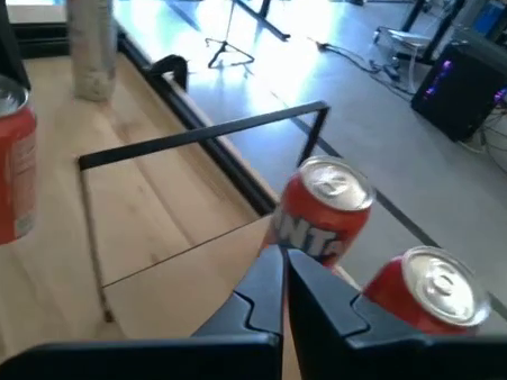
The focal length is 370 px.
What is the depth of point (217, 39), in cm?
282.2
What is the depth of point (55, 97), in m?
0.51
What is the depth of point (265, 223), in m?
0.39
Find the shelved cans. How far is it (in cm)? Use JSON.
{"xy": [324, 216], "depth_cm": 24.5}
